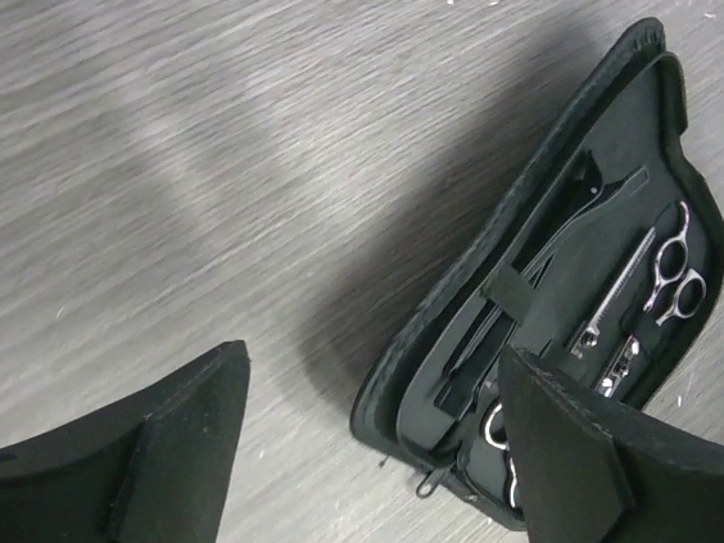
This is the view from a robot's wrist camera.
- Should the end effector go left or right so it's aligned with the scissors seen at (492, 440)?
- right
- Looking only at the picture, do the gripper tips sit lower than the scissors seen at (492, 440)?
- no
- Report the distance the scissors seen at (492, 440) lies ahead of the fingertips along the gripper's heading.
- 3.5 centimeters
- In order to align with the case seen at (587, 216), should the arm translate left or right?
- right
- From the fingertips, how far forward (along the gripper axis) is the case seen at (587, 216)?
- 8.7 centimeters
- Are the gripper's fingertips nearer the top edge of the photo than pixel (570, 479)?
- yes
